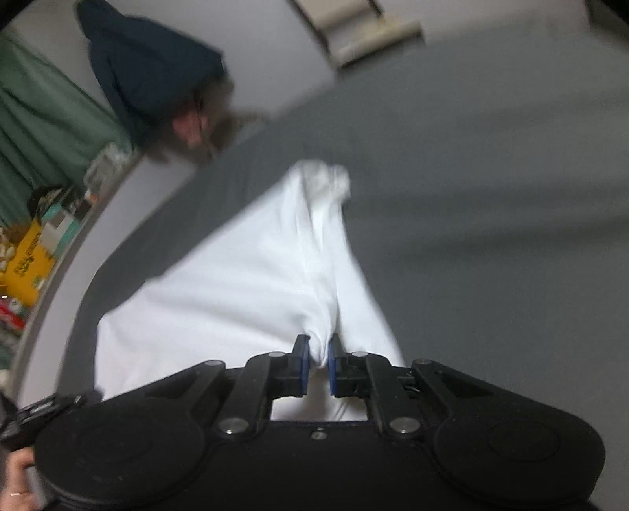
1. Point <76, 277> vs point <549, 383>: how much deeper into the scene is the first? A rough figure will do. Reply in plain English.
The difference in camera distance, point <76, 277> minus point <549, 383>, is 0.62 m.
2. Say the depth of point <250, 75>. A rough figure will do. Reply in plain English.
Measured from the camera, point <250, 75> is 1.28 m away.
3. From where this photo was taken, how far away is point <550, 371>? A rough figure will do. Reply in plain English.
The distance between the camera and point <550, 371> comes out to 0.10 m.
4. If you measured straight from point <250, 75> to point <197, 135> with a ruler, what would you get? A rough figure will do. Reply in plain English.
The distance of point <250, 75> from point <197, 135> is about 0.47 m.
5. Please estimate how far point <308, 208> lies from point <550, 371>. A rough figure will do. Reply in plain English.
Point <308, 208> and point <550, 371> sit about 0.20 m from each other.
